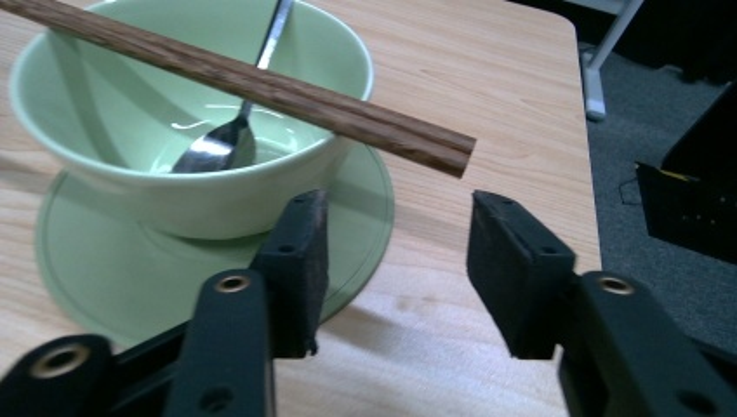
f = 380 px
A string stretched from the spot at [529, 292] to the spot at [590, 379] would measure 17 mm.
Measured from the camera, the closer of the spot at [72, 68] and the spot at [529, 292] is the spot at [529, 292].
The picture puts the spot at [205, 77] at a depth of 119 mm.
